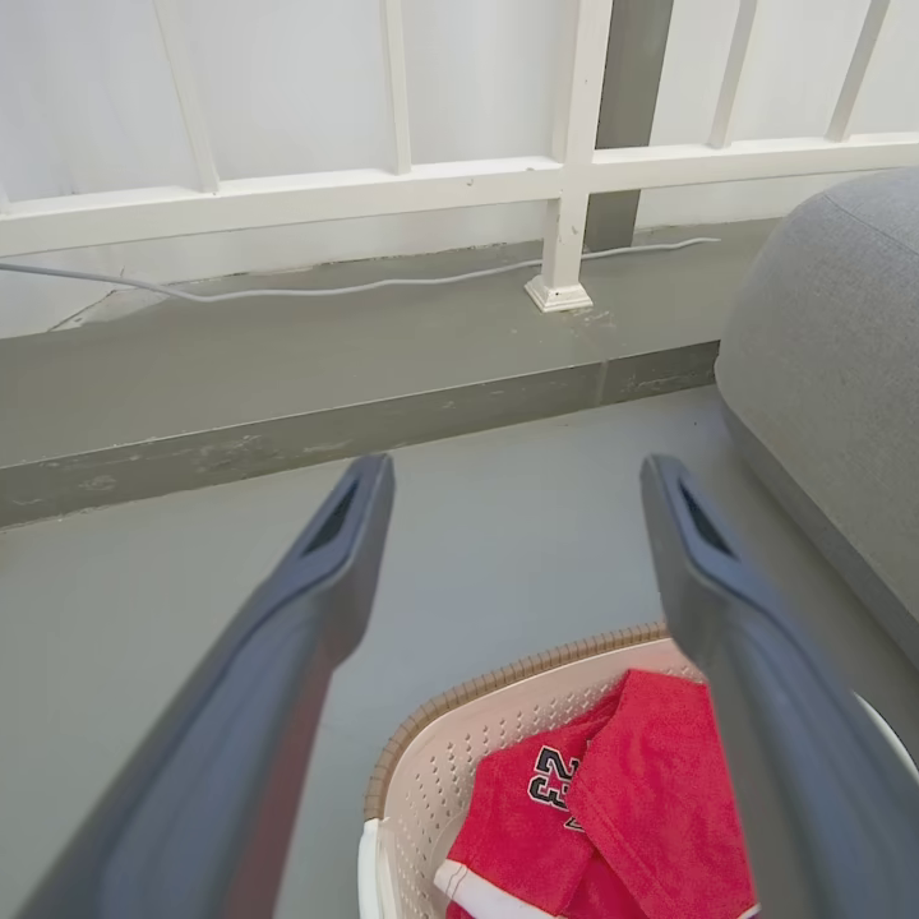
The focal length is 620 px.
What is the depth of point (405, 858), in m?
0.338
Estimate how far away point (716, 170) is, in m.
0.782
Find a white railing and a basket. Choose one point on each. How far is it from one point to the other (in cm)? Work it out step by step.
White railing: pixel (170, 208), depth ≈ 60.6 cm
Basket: pixel (522, 700), depth ≈ 39.8 cm
Gap in the image plane ≈ 52.1 cm
Depth gap = 60.6 − 39.8 = 20.8 cm
Total distance = √(gap in the image plane² + depth gap²) = √(52.1² + 20.8²) = 56.1 cm
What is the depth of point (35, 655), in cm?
52.2
